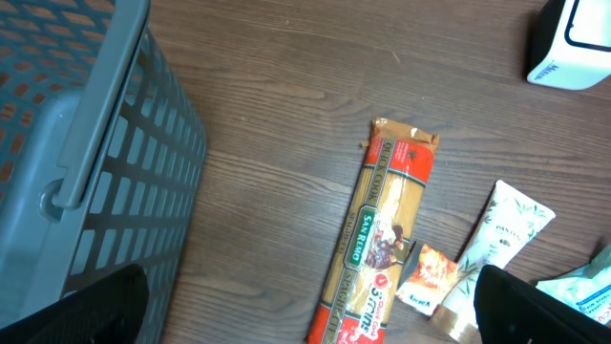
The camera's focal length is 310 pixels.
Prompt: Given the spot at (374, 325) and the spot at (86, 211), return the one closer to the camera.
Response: spot at (86, 211)

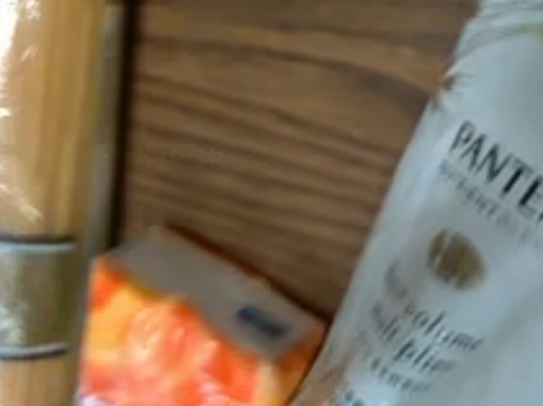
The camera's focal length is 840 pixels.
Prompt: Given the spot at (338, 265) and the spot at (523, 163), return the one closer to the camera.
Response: spot at (523, 163)

